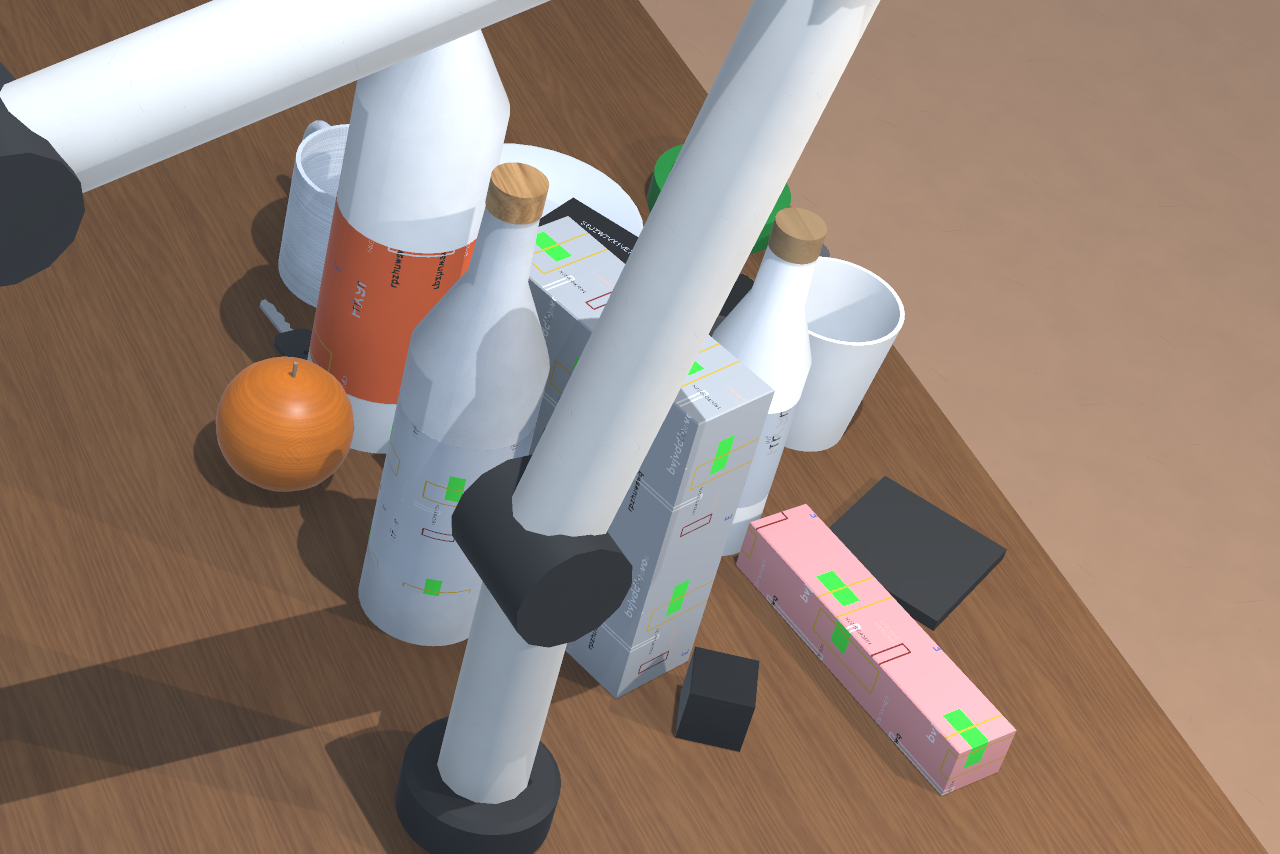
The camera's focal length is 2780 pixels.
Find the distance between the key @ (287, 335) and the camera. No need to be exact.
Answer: 1.7 m
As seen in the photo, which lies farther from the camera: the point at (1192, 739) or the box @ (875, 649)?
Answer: the point at (1192, 739)
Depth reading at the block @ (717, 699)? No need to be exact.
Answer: 1.5 m
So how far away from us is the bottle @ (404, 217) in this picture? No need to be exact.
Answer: 1.6 m
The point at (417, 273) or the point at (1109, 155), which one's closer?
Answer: the point at (417, 273)
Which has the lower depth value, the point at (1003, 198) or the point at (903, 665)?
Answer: the point at (903, 665)
